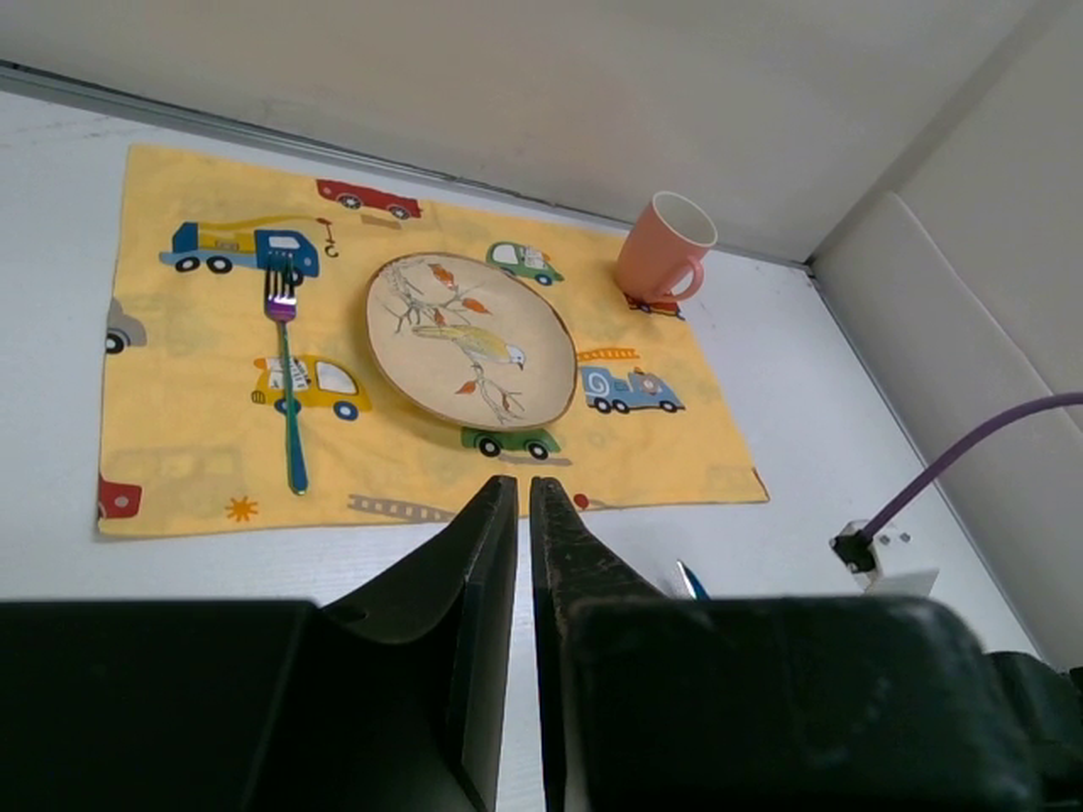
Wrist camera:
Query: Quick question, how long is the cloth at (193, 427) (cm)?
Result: 55.7
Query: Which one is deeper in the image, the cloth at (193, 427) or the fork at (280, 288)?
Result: fork
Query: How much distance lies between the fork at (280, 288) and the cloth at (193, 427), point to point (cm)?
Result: 14.7
